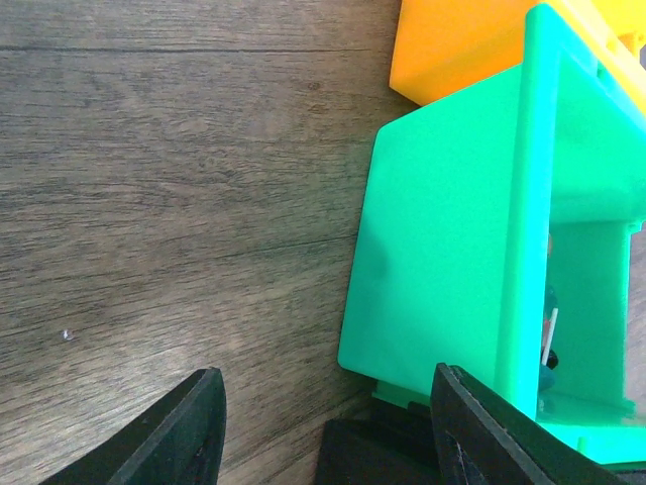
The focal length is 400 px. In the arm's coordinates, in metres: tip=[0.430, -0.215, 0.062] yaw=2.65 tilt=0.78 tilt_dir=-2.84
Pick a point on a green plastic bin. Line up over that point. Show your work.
Green plastic bin: at (532, 154)
Going straight down, the gripper lands at: (247, 358)
Offset right in the picture ≈ 0.045 m
Offset up in the picture ≈ 0.058 m
Picture right, in the arm's axes = (cos(yaw), sin(yaw)) = (cos(2.65), sin(2.65)) = (-0.882, 0.472)
Picture up, in the arm's axes = (-sin(yaw), cos(yaw)) = (-0.472, -0.882)
Move = offset right × picture right + offset up × picture up = 0.045 × (-0.882, 0.472) + 0.058 × (-0.472, -0.882) = (-0.067, -0.030) m
Target = tip + move = (0.430, -0.215) + (-0.067, -0.030) = (0.363, -0.245) m
Distance to move = √((-0.067)² + (-0.030)²) = 0.073 m
Lined up before the move (within 0.02 m)? 0.073 ≥ 0.02, so no
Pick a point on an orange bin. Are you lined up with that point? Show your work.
Orange bin: at (454, 44)
Going straight down, the gripper lands at: (247, 358)
Offset right in the picture ≈ 0.062 m
Offset up in the picture ≈ 0.113 m
Picture right, in the arm's axes = (cos(yaw), sin(yaw)) = (cos(2.65), sin(2.65)) = (-0.882, 0.472)
Picture up, in the arm's axes = (-sin(yaw), cos(yaw)) = (-0.472, -0.882)
Move = offset right × picture right + offset up × picture up = 0.062 × (-0.882, 0.472) + 0.113 × (-0.472, -0.882) = (-0.108, -0.070) m
Target = tip + move = (0.430, -0.215) + (-0.108, -0.070) = (0.322, -0.285) m
Distance to move = √((-0.108)² + (-0.070)²) = 0.129 m
Lined up (within 0.02 m)? 0.129 ≥ 0.02, so no
